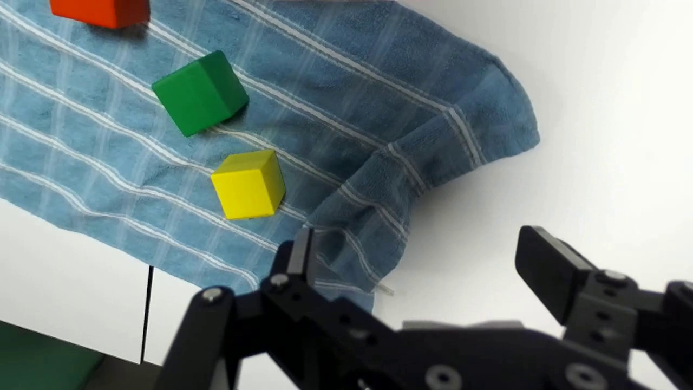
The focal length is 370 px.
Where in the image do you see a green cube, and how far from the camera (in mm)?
[201,95], 302 mm

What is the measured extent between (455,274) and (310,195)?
0.194 meters

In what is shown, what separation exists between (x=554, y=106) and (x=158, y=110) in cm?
36.9

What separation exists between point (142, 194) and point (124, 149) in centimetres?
5.2

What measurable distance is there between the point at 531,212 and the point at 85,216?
50.1 cm

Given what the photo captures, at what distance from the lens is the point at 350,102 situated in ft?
1.117

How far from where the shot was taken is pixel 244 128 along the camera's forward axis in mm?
361

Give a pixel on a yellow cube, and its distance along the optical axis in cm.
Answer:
[247, 187], 34.2 cm

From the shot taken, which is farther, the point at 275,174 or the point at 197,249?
the point at 197,249

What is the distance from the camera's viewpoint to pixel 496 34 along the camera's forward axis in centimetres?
30.2

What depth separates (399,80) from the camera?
0.327m

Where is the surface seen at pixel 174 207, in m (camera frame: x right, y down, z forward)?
(-0.189, 0.014, 0.422)

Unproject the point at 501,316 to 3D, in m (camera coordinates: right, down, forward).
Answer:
(0.199, 0.151, 0.460)

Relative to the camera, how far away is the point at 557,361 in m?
0.074

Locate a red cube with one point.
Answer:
(105, 9)

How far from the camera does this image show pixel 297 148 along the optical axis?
369 mm

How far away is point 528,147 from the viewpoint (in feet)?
1.120

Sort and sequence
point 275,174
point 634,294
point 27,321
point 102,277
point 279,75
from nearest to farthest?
point 634,294, point 279,75, point 275,174, point 102,277, point 27,321

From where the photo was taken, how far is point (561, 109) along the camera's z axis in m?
0.327

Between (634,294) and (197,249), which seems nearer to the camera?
(634,294)
